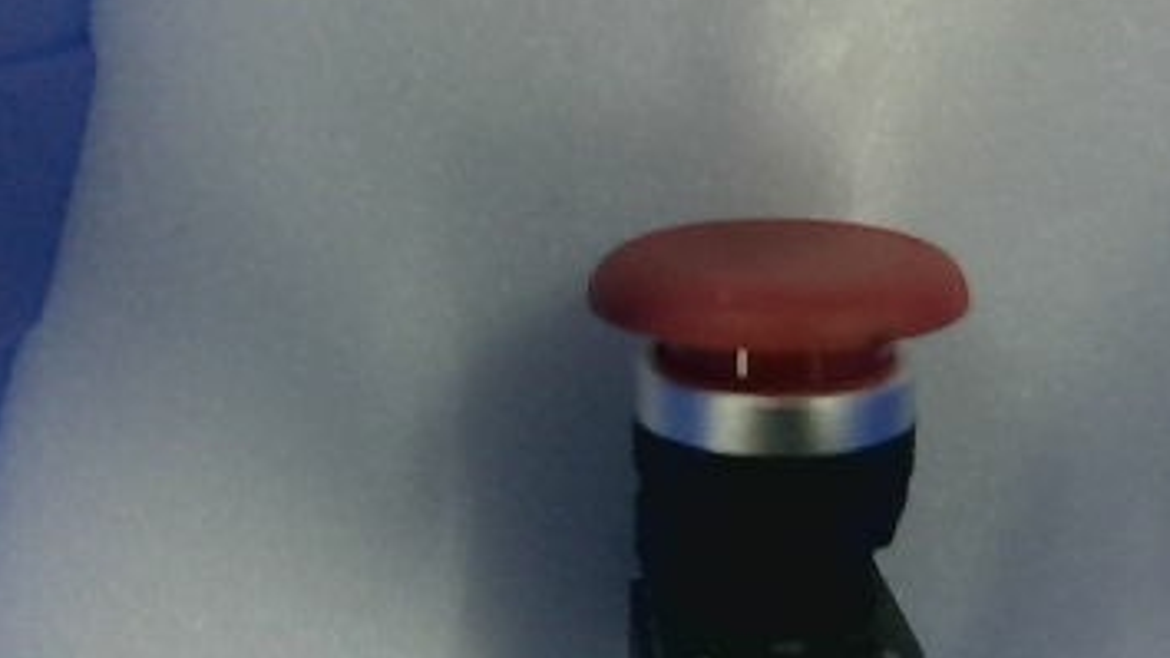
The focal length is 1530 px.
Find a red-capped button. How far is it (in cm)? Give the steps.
Position in the image: (748, 305)
Edges: (593, 304), (966, 304)
Size in the image = 966 - 593 = 373 px
Actual size ≈ 3.8 cm
Distance from the camera = focal length · actual size / size in the image = 1530 · 3.8 / 373 = 15.6 cm
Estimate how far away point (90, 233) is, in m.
0.183
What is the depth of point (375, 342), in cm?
18.8
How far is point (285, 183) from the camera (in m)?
0.183
